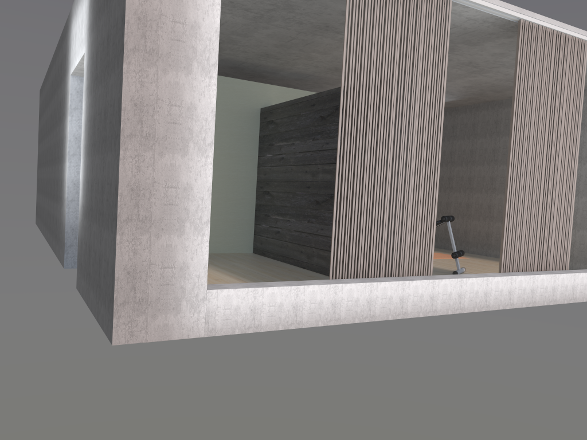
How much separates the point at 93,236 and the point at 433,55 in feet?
10.4

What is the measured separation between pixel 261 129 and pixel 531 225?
3.92 meters

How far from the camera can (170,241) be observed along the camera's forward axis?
3.16 metres

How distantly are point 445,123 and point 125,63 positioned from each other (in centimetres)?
819

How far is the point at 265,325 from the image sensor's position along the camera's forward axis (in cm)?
354

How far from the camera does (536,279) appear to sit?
16.3 ft

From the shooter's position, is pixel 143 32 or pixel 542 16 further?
pixel 542 16

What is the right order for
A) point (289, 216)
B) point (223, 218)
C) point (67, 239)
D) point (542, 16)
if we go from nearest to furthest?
point (542, 16), point (67, 239), point (289, 216), point (223, 218)

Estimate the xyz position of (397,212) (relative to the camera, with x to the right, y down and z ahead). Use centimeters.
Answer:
(88, -7, 431)

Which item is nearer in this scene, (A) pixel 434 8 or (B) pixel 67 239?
(A) pixel 434 8

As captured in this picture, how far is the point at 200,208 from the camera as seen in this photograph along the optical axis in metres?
3.24

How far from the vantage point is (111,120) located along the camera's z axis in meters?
3.24

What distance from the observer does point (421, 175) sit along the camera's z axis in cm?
442

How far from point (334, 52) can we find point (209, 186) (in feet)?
13.0

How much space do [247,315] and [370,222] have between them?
135 cm

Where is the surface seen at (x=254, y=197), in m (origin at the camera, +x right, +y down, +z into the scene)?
(-0.57, -0.34, 7.54)

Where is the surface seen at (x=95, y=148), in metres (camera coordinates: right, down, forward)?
(-1.48, -0.54, 3.80)

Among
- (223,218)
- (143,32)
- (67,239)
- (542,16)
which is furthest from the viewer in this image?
(223,218)

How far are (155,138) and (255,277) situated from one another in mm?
2691

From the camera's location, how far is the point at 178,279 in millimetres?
3201

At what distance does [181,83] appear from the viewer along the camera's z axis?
3.12 metres

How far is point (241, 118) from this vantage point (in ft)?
24.1

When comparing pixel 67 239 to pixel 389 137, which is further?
pixel 67 239
